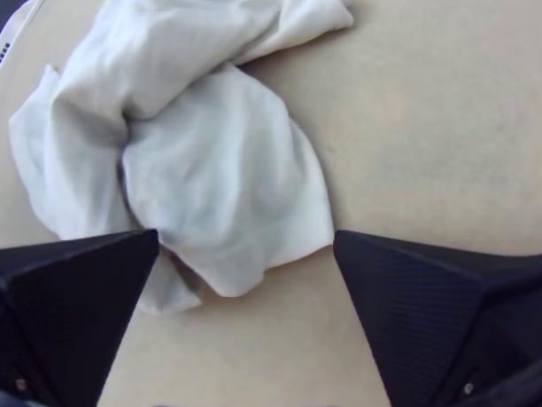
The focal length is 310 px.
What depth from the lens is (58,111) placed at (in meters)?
0.114

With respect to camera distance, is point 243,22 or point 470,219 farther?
point 243,22

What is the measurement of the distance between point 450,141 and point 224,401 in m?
0.187

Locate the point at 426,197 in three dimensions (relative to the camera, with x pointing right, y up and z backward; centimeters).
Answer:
(7.6, 0.1, -13.5)

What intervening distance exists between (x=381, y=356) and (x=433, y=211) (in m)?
0.080

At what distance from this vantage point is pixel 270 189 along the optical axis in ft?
0.441

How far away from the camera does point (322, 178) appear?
0.146 meters

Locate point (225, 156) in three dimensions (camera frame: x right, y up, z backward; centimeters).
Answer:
(-2.0, 2.1, -13.2)

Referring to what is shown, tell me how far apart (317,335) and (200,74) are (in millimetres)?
144

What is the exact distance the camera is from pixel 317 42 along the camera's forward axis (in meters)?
0.171

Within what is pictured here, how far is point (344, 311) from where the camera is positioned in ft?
0.459

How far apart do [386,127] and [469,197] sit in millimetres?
57

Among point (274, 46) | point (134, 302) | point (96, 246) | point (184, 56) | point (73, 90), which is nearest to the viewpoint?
point (96, 246)

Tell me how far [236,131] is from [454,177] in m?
0.110

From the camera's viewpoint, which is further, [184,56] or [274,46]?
[274,46]

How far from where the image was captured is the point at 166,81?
0.131 metres

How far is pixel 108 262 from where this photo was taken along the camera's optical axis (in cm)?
7.4

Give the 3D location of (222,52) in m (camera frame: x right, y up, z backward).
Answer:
(-0.026, 0.081, -0.149)

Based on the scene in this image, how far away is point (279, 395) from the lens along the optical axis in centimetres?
14.1

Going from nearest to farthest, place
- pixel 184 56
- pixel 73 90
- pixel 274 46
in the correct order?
pixel 73 90 < pixel 184 56 < pixel 274 46

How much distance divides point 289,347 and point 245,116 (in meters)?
0.117

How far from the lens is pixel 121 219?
0.435ft
